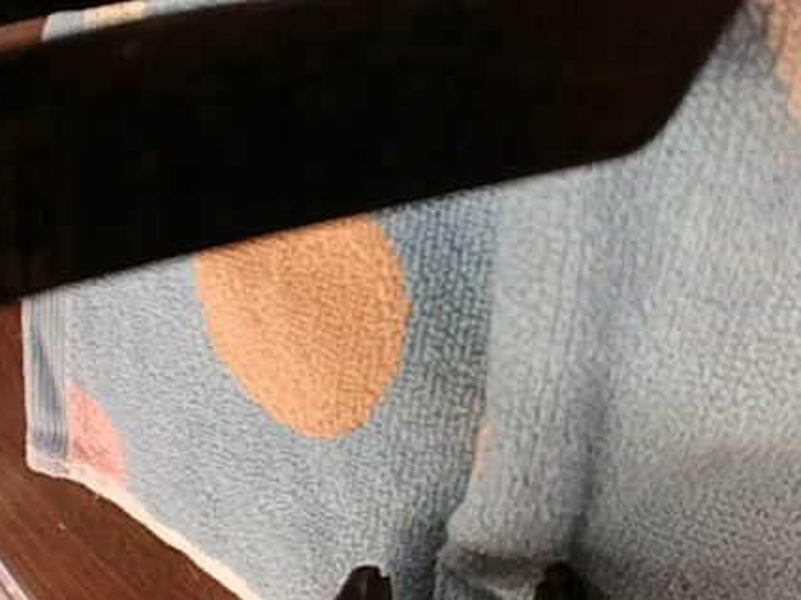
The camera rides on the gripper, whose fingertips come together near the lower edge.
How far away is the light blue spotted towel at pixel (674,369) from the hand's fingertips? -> about 2.2 in
